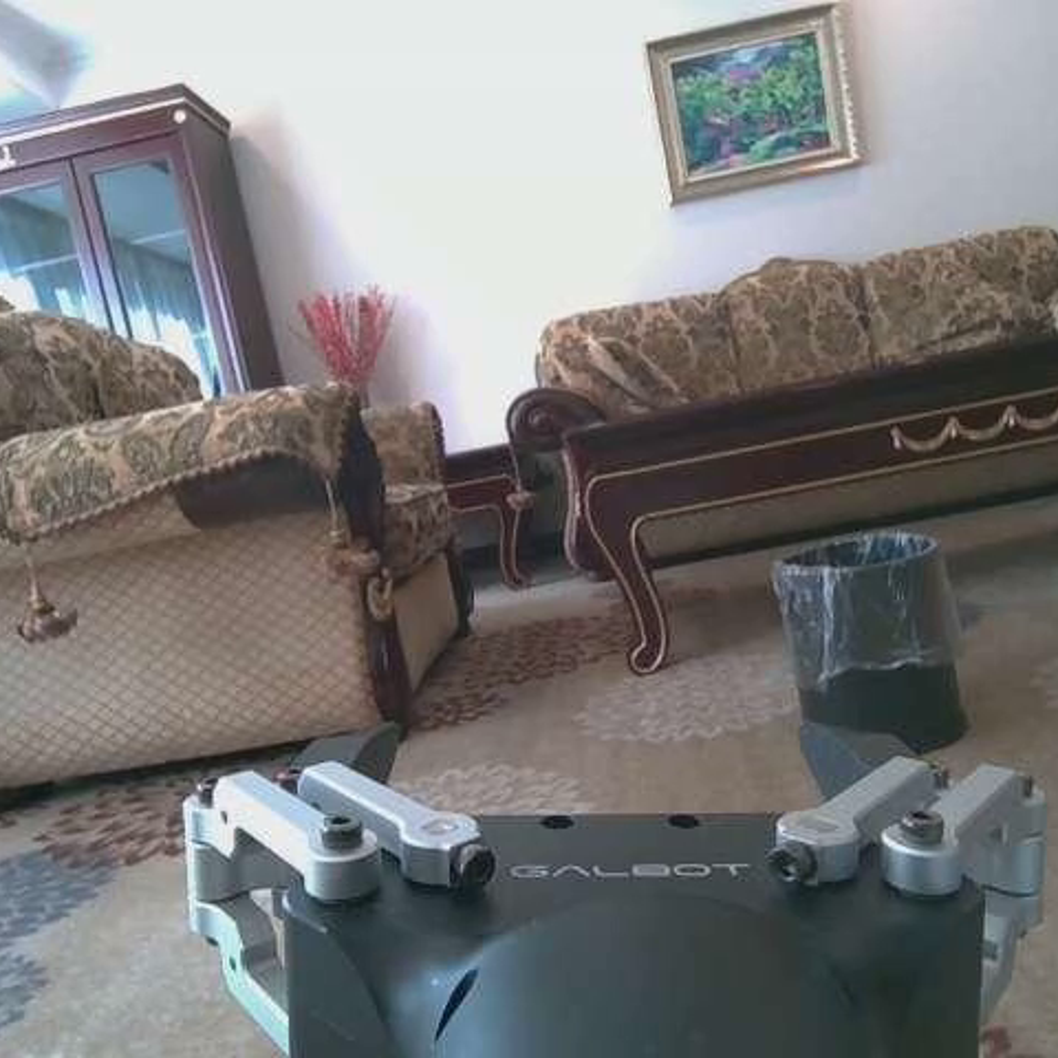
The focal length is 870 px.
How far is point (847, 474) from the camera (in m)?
1.628
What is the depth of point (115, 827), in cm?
143.4
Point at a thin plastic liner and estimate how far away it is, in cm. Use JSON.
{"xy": [865, 600], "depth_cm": 110.8}
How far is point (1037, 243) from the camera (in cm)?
326.2
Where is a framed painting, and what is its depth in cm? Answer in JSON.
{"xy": [752, 93], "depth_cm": 353.0}
